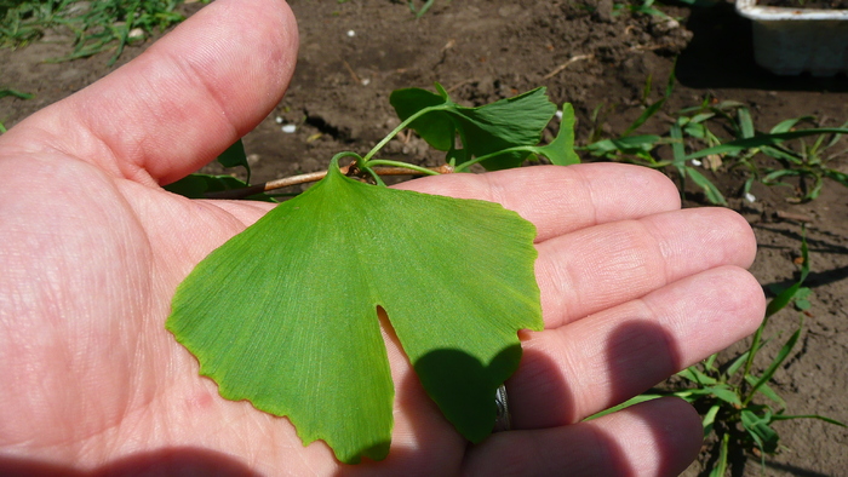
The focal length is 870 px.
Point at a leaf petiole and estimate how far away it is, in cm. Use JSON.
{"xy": [397, 131], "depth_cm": 20.3}
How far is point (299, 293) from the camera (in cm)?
17.7
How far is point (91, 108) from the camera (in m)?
0.19
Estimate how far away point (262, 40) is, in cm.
19.8
